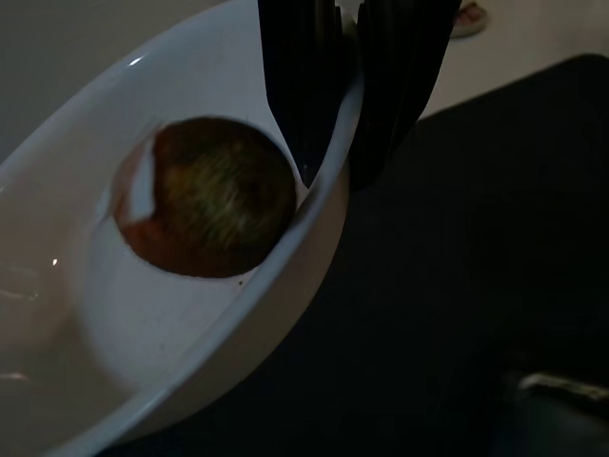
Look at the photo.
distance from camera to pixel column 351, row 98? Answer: 7.3 centimeters
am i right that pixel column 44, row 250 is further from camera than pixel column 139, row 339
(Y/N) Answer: Y
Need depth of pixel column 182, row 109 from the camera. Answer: 16.4 centimeters
